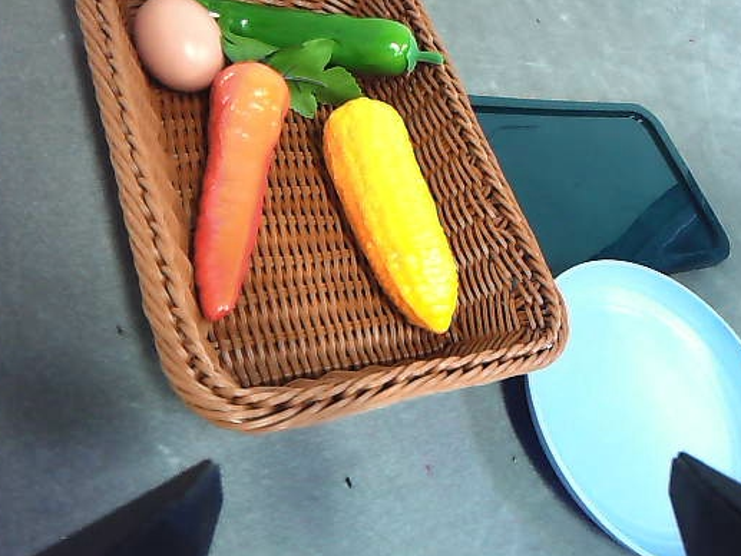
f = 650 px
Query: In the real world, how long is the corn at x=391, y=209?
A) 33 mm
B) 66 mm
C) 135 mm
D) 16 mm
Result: C
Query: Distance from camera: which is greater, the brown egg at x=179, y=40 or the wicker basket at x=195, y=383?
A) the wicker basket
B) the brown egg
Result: B
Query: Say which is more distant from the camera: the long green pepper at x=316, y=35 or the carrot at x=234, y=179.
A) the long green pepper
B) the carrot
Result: A
